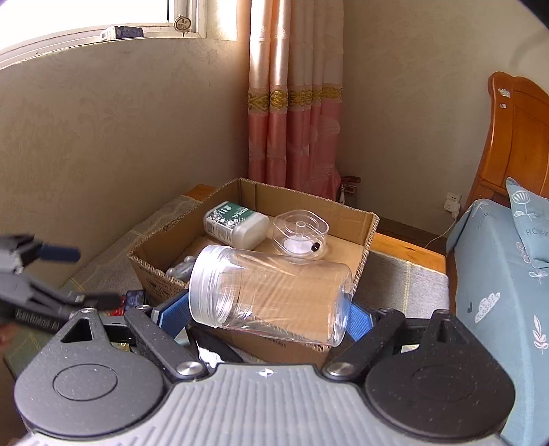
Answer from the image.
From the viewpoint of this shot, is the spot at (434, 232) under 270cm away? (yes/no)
yes
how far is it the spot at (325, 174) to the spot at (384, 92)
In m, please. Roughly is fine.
about 0.53m
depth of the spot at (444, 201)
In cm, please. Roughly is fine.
about 112cm
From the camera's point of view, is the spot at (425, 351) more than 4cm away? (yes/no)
yes
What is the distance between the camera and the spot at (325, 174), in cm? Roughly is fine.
about 103cm
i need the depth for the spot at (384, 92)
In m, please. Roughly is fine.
about 0.98m
